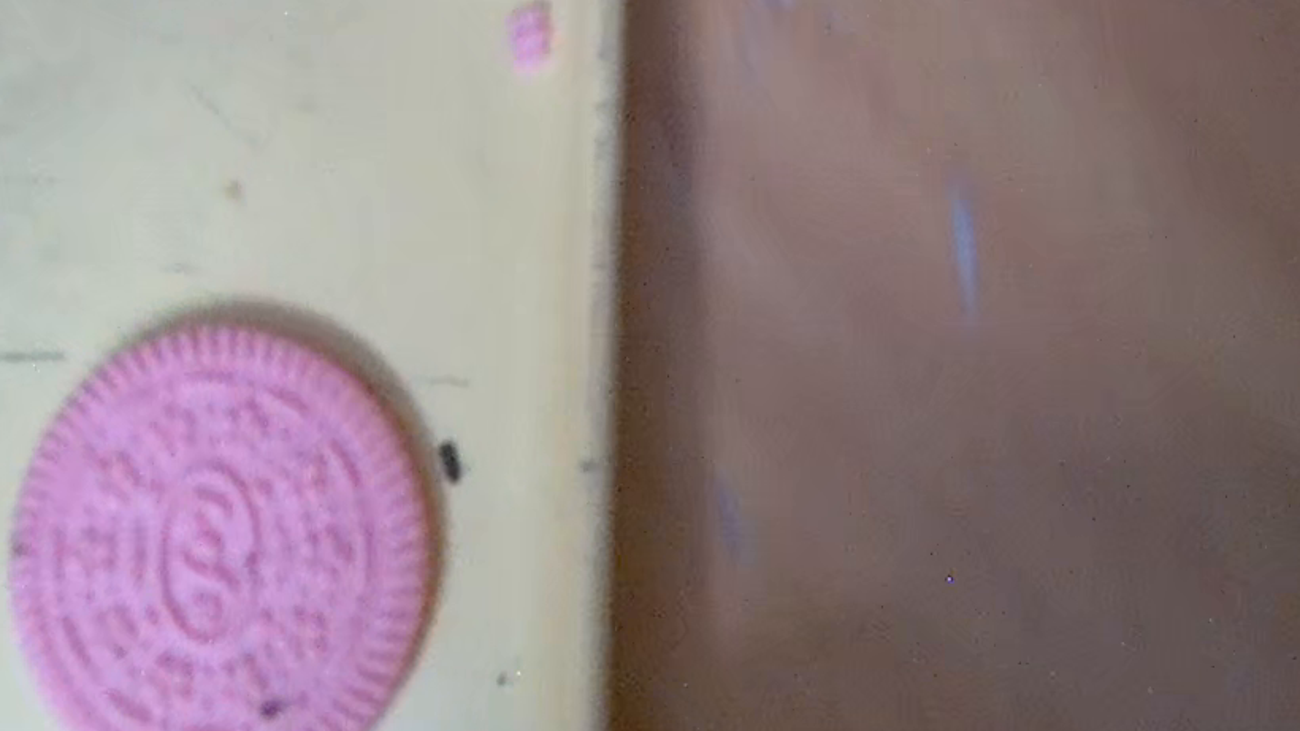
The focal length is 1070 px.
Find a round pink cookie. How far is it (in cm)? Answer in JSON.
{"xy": [216, 528], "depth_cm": 10.3}
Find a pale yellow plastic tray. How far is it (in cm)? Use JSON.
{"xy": [26, 113], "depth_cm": 11.0}
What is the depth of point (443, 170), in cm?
10.5
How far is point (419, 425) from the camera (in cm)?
10.3
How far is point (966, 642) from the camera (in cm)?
9.6
